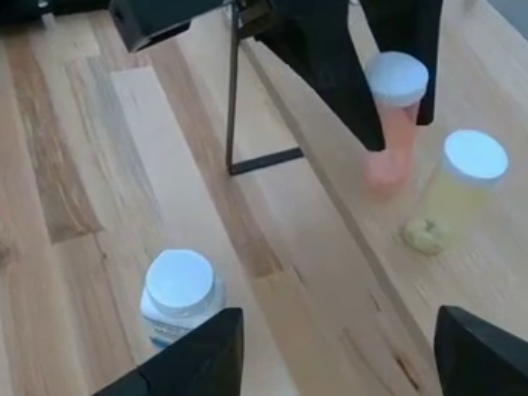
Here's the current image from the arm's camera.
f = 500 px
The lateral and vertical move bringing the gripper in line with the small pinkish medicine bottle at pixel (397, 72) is 29 mm right and 51 mm up.
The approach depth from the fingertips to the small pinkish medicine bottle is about 127 mm.
